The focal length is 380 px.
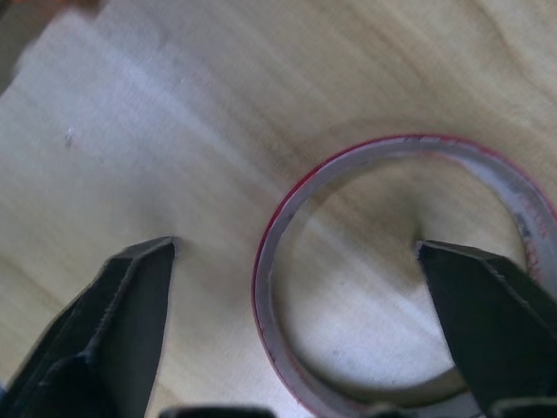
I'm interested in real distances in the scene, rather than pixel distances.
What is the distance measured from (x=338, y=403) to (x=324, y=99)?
83mm

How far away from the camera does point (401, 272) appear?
0.355 feet

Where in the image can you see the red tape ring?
(273, 294)

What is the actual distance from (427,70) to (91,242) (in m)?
0.11

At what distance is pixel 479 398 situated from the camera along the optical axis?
7.7 centimetres

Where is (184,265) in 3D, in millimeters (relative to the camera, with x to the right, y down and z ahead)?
(-27, 16, 108)

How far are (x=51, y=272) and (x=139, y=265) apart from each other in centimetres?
5.1

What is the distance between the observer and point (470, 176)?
106 millimetres

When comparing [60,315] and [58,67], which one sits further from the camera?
[58,67]

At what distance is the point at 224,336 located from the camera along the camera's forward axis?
0.356 ft

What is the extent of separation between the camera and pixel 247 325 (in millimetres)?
108

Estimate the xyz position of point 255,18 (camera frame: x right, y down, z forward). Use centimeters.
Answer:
(-0.6, -5.3, 10.3)

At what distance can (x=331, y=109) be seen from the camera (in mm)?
105

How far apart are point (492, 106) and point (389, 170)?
0.111 feet

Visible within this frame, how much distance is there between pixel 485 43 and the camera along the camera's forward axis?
10.5 centimetres

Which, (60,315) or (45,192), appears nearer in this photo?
(60,315)

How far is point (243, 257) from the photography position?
4.22 inches
